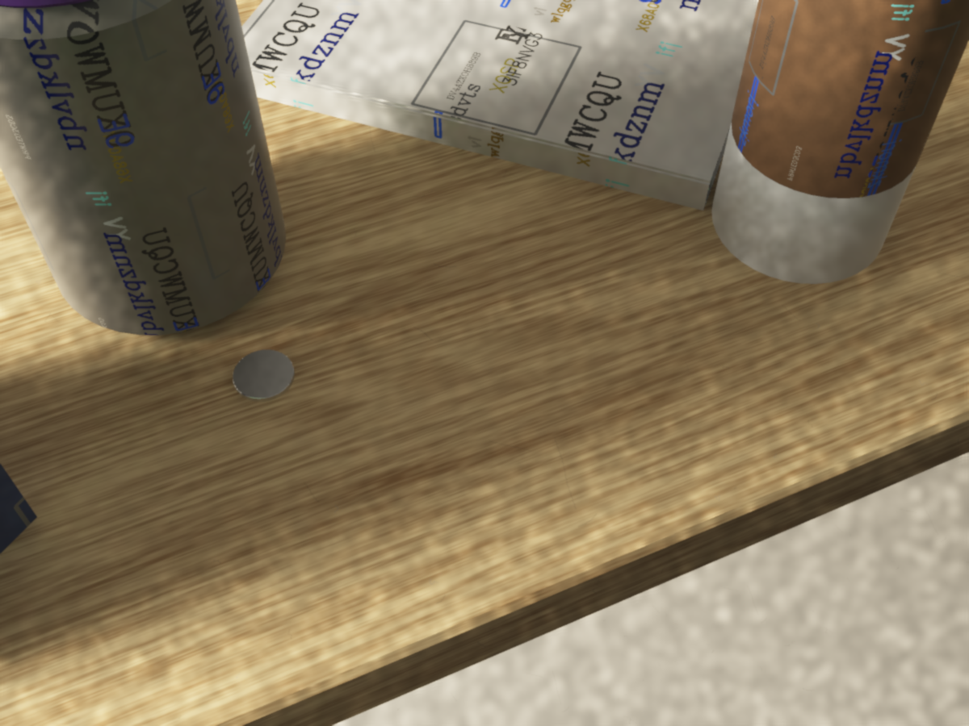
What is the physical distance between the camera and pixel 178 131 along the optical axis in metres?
0.29

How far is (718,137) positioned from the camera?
39.1 cm

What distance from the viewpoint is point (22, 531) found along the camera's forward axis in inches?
12.27

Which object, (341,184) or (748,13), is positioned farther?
(748,13)

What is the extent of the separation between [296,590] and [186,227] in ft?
0.36

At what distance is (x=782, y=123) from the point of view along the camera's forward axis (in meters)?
0.32

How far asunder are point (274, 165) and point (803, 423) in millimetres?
209

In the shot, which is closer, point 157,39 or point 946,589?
point 157,39

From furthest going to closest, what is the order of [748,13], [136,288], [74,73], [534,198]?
[748,13]
[534,198]
[136,288]
[74,73]

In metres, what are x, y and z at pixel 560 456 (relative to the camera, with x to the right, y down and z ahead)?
(0.023, 0.028, 0.327)

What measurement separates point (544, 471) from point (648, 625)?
869mm

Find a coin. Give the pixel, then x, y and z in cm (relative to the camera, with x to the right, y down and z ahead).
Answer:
(263, 375), at (-6.9, 0.4, 34.3)

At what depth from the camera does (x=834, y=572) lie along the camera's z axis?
117.9cm

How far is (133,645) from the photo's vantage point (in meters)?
0.29

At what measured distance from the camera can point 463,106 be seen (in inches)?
15.82

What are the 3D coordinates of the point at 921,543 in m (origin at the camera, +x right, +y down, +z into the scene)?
(0.480, 0.198, 1.199)

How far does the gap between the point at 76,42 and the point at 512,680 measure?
3.106 ft

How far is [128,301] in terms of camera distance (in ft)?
1.10
